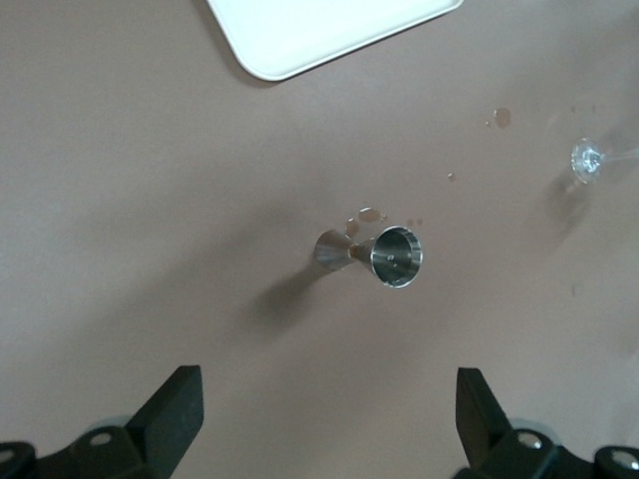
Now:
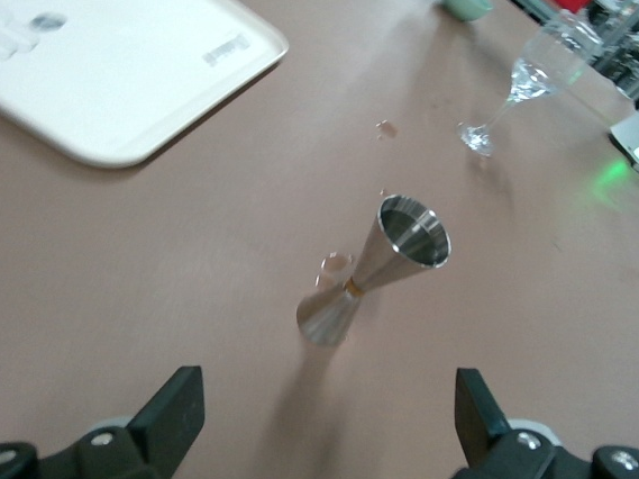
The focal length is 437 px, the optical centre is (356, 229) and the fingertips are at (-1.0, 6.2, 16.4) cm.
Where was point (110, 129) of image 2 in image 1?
[270, 42]
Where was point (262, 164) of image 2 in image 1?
[367, 111]
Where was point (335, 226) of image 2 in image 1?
[389, 187]
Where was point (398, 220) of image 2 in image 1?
[395, 242]
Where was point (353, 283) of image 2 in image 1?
[355, 250]
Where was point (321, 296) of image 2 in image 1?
[339, 238]
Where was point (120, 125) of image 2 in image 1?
[279, 40]
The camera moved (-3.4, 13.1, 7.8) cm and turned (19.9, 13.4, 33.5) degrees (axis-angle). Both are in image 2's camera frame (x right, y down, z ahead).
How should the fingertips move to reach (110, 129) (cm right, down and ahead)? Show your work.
Match in image 1: (270, 42)
Lens distortion: small
With the camera's turn undone = (270, 42) rotated by (-19.9, -13.4, -33.5) degrees = (119, 296)
Shift in y = 296 − 129 = 167 px
Pixels from centre = 296 − 229 = 67 px
Depth = (focal length × move down − pixels from centre × move ahead) / shift = (437 × 13.1 − 67 × 7.8) / 167 = (5724.7 − 522.6) / 167 = 5202.1 / 167 = 31.2 cm
Right of the camera ≈ -17.8 cm
Down from the camera ≈ -7.2 cm
Offset = (right, down, depth) − fingertips = (-17.8, -7.2, 31.2) − (-1.0, 6.2, 16.4) = (-16.8, -13.4, 14.8) cm
Between the fingers? no
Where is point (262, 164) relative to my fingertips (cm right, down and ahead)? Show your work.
Match in image 1: (367, 111)
Lens distortion: small
With the camera's turn undone = (367, 111) rotated by (-19.9, -13.4, -33.5) degrees = (245, 300)
Shift in y = 300 − 164 = 136 px
Pixels from centre = 300 − 229 = 71 px
Depth = (focal length × move down − pixels from centre × move ahead) / shift = (437 × 13.1 − 71 × 7.8) / 136 = (5724.7 − 553.8) / 136 = 5170.9 / 136 = 38.0 cm
Right of the camera = (x − centre x) × depth / focal length = (262 − 356) × 38.0 / 437 = -8.2 cm
Down from the camera = (y − centre y) × depth / focal length = (164 − 229) × 38.0 / 437 = -5.7 cm
Offset = (right, down, depth) − fingertips = (-8.2, -5.7, 38.0) − (-1.0, 6.2, 16.4) = (-7.2, -11.9, 21.6) cm
Between the fingers? no
